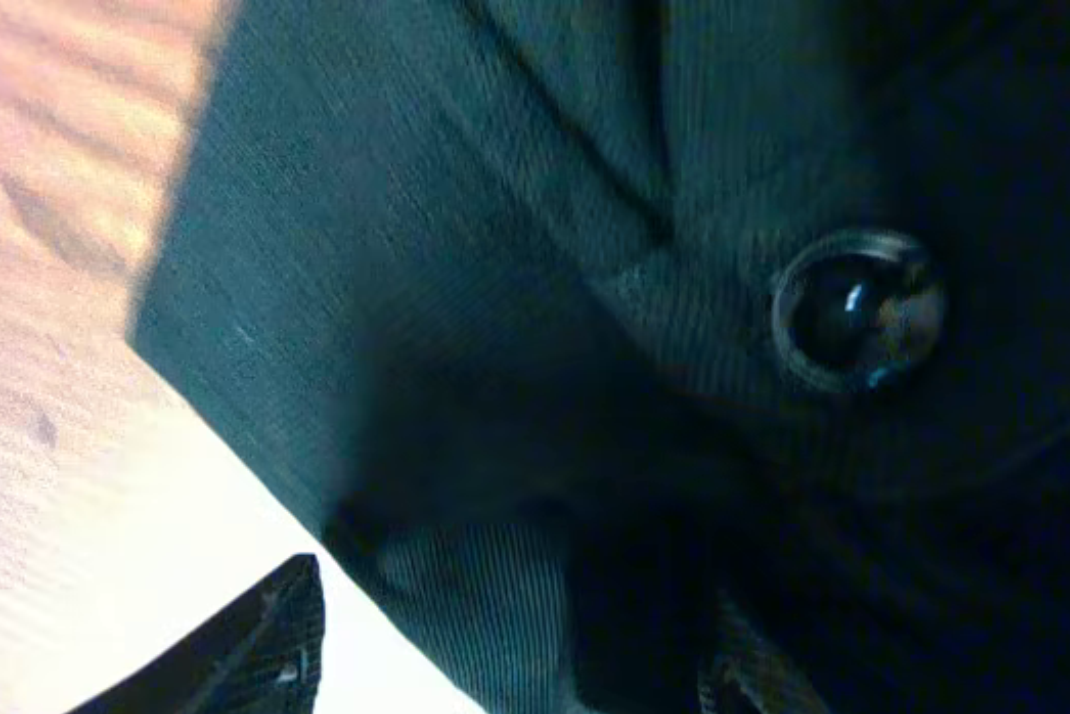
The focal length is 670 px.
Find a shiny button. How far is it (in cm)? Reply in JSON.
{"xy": [860, 289], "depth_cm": 9.6}
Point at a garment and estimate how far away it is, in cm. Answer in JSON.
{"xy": [510, 187], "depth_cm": 10.4}
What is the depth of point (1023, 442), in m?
0.095
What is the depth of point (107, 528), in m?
0.137
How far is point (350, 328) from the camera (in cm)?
11.6
